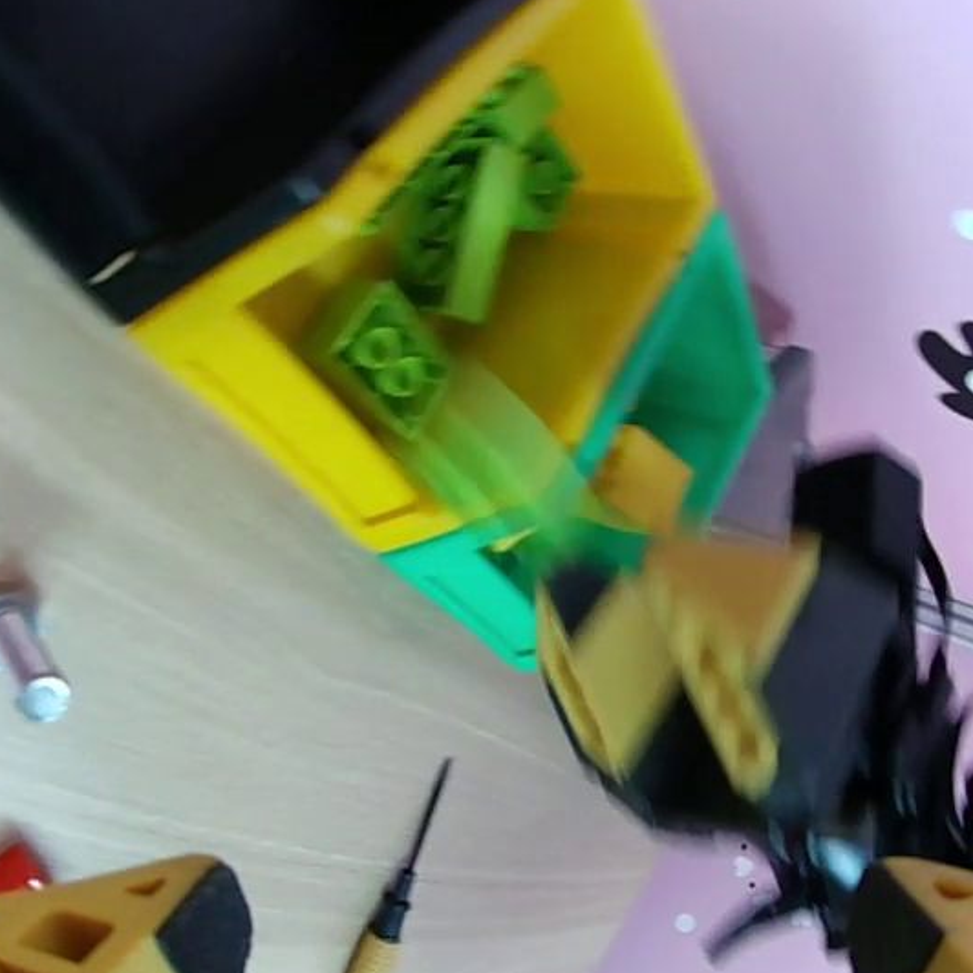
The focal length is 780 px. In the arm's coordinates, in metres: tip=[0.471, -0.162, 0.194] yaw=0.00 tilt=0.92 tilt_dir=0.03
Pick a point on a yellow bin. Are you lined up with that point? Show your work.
Yellow bin: pixel (260, 374)
Going straight down, the gripper lands at: (47, 529)
Error right in the image ~ 0.056 m
Error up in the image ~ 0.037 m
Image right, in the arm's axes = (cos(yaw), sin(yaw)) = (cos(0.00), sin(0.00)) = (1.000, 0.000)
Image up, in the arm's axes = (-sin(yaw), cos(yaw)) = (0.000, 1.000)
Move = error right * image right + error up * image up = 0.056 * (1.000, 0.000) + 0.037 * (0.000, 1.000) = (0.056, 0.037) m
Goal = tip + move = (0.471, -0.162) + (0.056, 0.037) = (0.527, -0.125) m
Distance to move = sqrt(0.056**2 + 0.037**2) = 0.067 m
Lined up (within 0.02 m)? 0.067 >= 0.02, so no
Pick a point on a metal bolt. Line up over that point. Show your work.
Metal bolt: pixel (21, 653)
Going straight down, the gripper lands at: (47, 529)
Error right in the image ~ -0.025 m
Error up in the image ~ -0.015 m
Image right, in the arm's axes = (cos(yaw), sin(yaw)) = (cos(0.00), sin(0.00)) = (1.000, 0.000)
Image up, in the arm's axes = (-sin(yaw), cos(yaw)) = (0.000, 1.000)
Move = error right * image right + error up * image up = -0.025 * (1.000, 0.000) + (-0.015) * (0.000, 1.000) = (-0.025, -0.015) m
Goal = tip + move = (0.471, -0.162) + (-0.025, -0.015) = (0.446, -0.177) m
Distance to move = sqrt((-0.025)**2 + (-0.015)**2) = 0.029 m
Lined up already (within 0.02 m)? 0.029 >= 0.02, so no
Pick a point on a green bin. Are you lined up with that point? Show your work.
Green bin: pixel (719, 353)
Going straight down, the gripper lands at: (47, 529)
Error right in the image ~ 0.285 m
Error up in the image ~ 0.005 m
Image right, in the arm's axes = (cos(yaw), sin(yaw)) = (cos(0.00), sin(0.00)) = (1.000, 0.000)
Image up, in the arm's axes = (-sin(yaw), cos(yaw)) = (0.000, 1.000)
Move = error right * image right + error up * image up = 0.285 * (1.000, 0.000) + 0.005 * (0.000, 1.000) = (0.285, 0.005) m
Goal = tip + move = (0.471, -0.162) + (0.285, 0.005) = (0.756, -0.157) m
Distance to move = sqrt(0.285**2 + 0.005**2) = 0.285 m
Lined up (within 0.02 m)? 0.285 >= 0.02, so no
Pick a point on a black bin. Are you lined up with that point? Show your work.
Black bin: pixel (171, 90)
Going straight down, the gripper lands at: (47, 529)
Error right in the image ~ 0.053 m
Error up in the image ~ 0.120 m
Image right, in the arm's axes = (cos(yaw), sin(yaw)) = (cos(0.00), sin(0.00)) = (1.000, 0.000)
Image up, in the arm's axes = (-sin(yaw), cos(yaw)) = (0.000, 1.000)
Move = error right * image right + error up * image up = 0.053 * (1.000, 0.000) + 0.120 * (0.000, 1.000) = (0.053, 0.120) m
Goal = tip + move = (0.471, -0.162) + (0.053, 0.120) = (0.524, -0.042) m
Distance to move = sqrt(0.053**2 + 0.120**2) = 0.131 m
Lined up (within 0.02 m)? 0.131 >= 0.02, so no
